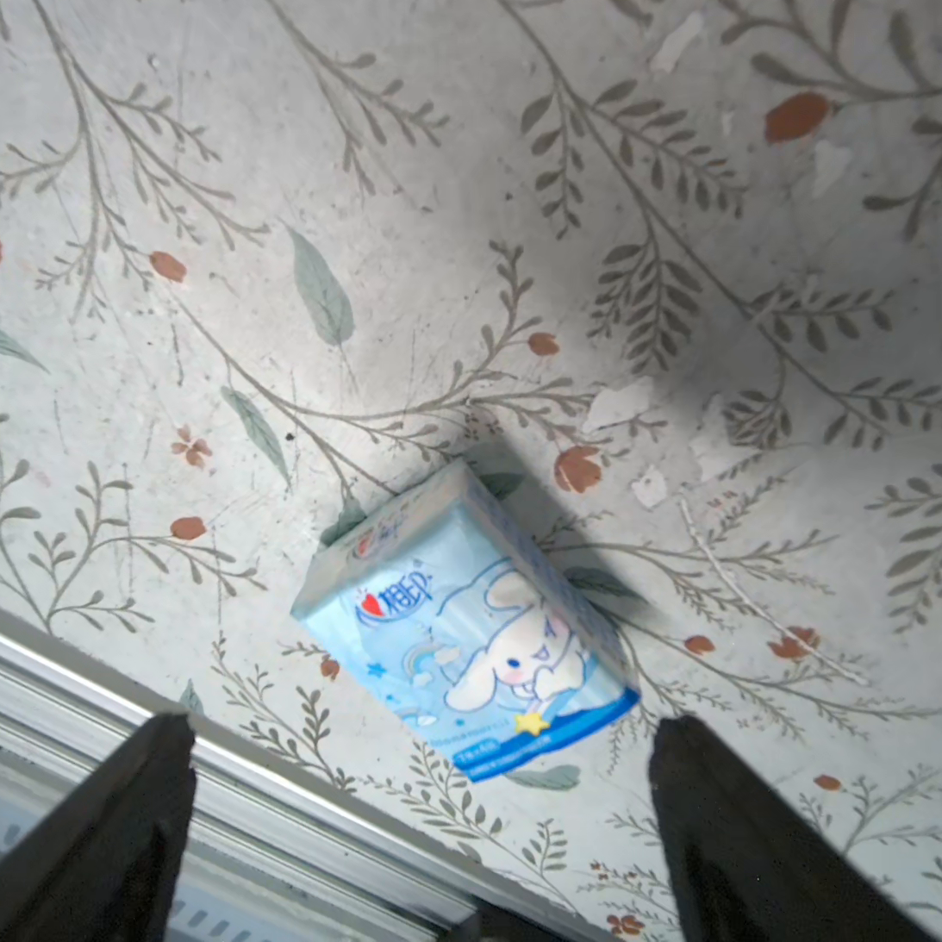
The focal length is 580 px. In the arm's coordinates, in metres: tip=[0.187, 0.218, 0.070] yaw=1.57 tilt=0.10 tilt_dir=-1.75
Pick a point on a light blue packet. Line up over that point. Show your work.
Light blue packet: pixel (464, 623)
Where the gripper would land: (449, 585)
Offset right in the picture: about 0.004 m
Offset up in the picture: about -0.010 m
Picture right, in the arm's axes = (cos(yaw), sin(yaw)) = (cos(1.57), sin(1.57)) = (0.001, 1.000)
Picture up, in the arm's axes = (-sin(yaw), cos(yaw)) = (-1.000, 0.001)
Move = offset right * picture right + offset up * picture up = 0.004 * (0.001, 1.000) + (-0.010) * (-1.000, 0.001) = (0.010, 0.004) m
Target = tip + move = (0.187, 0.218) + (0.010, 0.004) = (0.197, 0.222) m
Distance to move = sqrt(0.010^2 + 0.004^2) = 0.011 m
Lined up already (within 0.02 m)? 0.011 < 0.02, so yes
